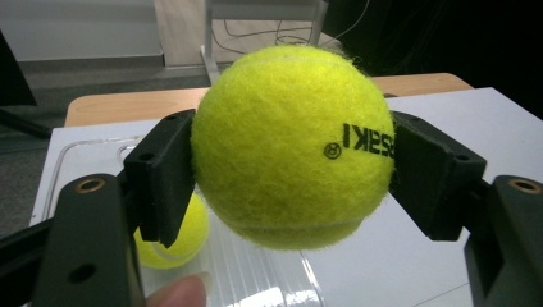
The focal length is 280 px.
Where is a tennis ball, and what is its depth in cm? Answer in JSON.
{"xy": [292, 137], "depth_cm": 7.6}
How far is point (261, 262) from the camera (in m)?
0.25
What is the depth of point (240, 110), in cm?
7.9
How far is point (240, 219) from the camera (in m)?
0.09
